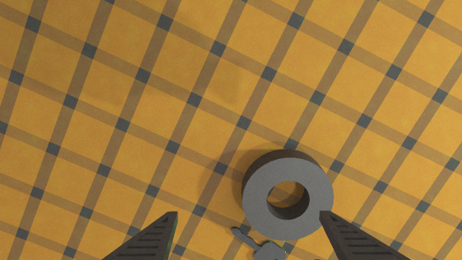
To be in line with the key at (x=261, y=250), the fingertips should slide 0.7 inches right.
The alignment correction needed for the surface at (x=426, y=14) in the gripper's frame is 5.0 inches right and 3.9 inches up.
For the fingertips to be even with the roll of tape at (x=295, y=214), the arm must advance 3.4 inches.
